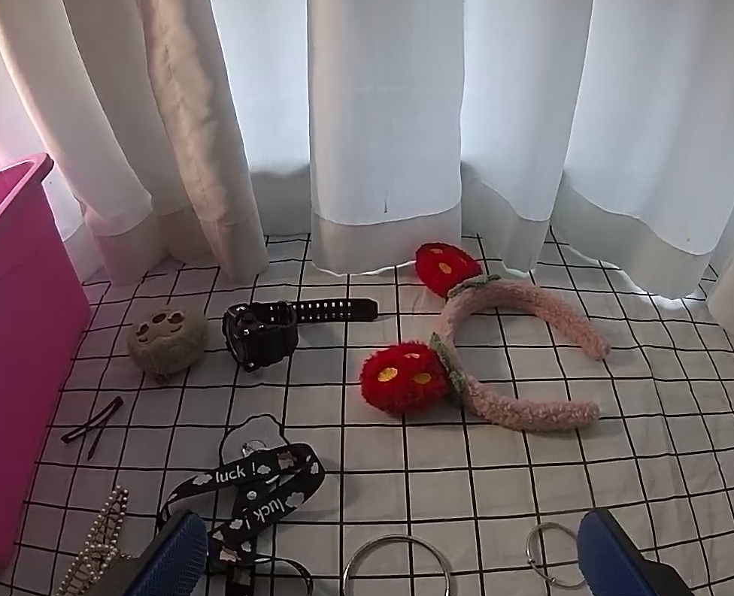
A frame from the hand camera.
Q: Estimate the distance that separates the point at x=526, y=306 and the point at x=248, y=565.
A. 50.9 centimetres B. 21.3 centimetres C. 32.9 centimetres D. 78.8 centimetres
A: C. 32.9 centimetres
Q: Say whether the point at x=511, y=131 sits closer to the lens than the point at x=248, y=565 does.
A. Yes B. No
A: B. No
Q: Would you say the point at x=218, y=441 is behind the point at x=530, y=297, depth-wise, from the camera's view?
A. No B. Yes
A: A. No
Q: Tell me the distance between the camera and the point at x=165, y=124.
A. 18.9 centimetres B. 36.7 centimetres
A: B. 36.7 centimetres
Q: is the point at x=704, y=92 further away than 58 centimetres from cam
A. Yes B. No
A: B. No
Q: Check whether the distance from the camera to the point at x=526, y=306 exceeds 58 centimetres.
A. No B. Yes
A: A. No
